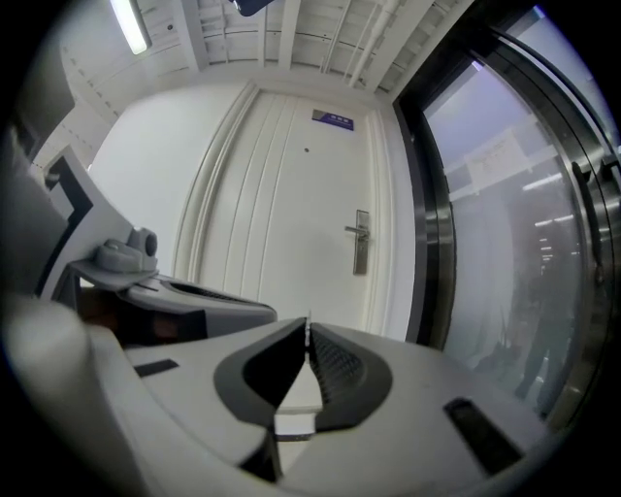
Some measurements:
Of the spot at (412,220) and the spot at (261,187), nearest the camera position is the spot at (261,187).
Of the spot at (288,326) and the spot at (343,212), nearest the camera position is the spot at (288,326).
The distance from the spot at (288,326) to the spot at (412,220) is 91 cm.
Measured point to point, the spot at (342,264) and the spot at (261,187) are 52 cm apart.
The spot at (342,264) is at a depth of 67 cm.
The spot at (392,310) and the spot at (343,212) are 56 cm apart.
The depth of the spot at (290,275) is 62 cm.
